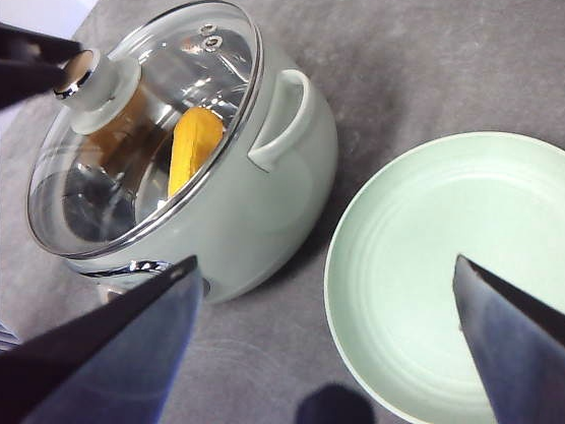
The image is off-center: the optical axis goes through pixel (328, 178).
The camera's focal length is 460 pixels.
Q1. Determine the vector, in cm, from the camera's origin to the corn, with components along x right, y up, z backward.
A1. (-11.9, 2.7, -40.4)

Q2. Express the lid's location in a fingertip-centered frame whose axes match the camera (x right, y up, z backward). Units: cm.
A2. (-17.4, 8.4, -31.2)

